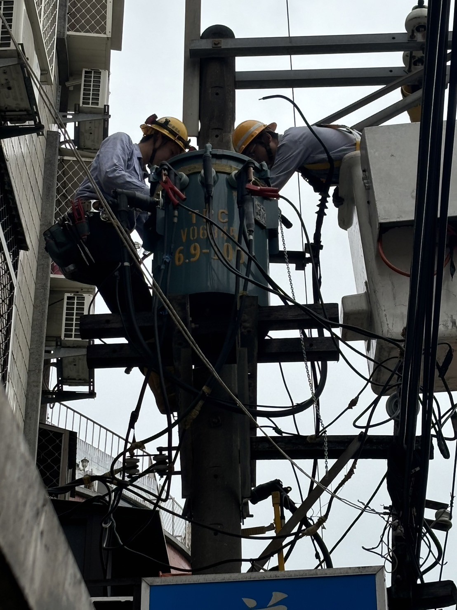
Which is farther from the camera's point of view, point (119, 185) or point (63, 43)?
point (63, 43)

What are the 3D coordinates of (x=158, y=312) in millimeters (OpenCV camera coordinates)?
(-470, 50, 5961)

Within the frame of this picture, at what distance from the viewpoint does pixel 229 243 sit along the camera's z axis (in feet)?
19.9

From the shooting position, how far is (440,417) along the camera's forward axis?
5594 mm

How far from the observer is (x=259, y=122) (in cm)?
738

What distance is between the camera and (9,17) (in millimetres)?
7820

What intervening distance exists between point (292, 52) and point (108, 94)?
8.39m

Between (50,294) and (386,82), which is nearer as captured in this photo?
(386,82)

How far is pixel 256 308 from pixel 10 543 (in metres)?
4.14

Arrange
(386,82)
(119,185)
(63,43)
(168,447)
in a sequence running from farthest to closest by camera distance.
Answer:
1. (63,43)
2. (386,82)
3. (119,185)
4. (168,447)

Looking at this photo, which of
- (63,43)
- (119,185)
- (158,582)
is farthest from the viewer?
(63,43)

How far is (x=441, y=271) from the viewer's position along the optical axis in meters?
3.85

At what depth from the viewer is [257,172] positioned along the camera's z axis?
257 inches

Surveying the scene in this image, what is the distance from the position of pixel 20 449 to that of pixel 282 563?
3744 millimetres

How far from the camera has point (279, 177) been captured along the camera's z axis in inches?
285

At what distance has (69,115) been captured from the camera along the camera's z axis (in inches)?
594

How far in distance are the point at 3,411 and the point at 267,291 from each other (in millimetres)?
4322

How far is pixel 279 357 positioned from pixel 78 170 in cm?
945

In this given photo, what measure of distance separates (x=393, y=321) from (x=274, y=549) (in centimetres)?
164

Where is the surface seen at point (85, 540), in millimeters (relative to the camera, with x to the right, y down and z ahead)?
(-1293, 2134, 8047)

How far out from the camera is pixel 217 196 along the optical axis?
6262 millimetres

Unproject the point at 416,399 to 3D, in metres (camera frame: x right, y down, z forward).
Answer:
(1.02, 0.51, 4.78)

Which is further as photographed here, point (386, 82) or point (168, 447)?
point (386, 82)
